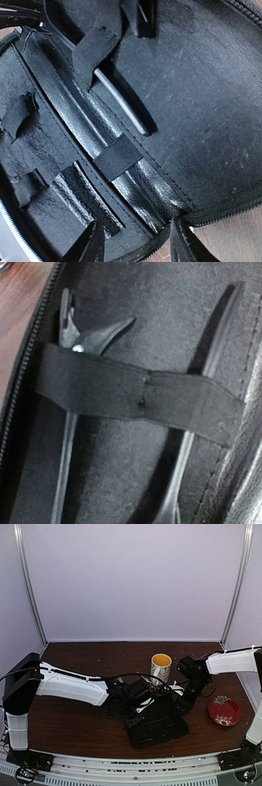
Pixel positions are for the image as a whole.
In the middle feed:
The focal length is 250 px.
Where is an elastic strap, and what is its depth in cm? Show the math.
Location: (140, 394)
Edges: (133, 420), (145, 369)
Apparent size = √((145 - 133)² + (420 - 369)²) = 52 px
Physical size ≈ 1.8 cm
Depth = focal length · physical size / apparent size = 250 · 1.8 / 52 = 8.7 cm
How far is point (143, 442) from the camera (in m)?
0.09
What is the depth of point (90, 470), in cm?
9.5
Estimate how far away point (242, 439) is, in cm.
9.0
